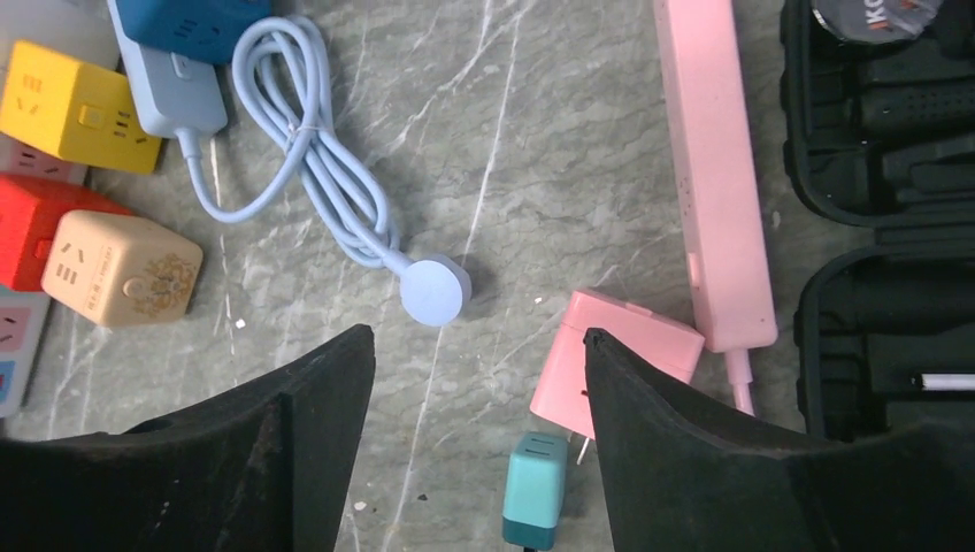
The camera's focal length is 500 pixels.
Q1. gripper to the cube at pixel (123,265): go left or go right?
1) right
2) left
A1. 2

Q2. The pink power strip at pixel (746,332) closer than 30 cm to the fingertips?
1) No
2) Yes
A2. 2

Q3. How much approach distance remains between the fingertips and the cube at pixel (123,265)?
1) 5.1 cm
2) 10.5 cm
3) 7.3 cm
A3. 2

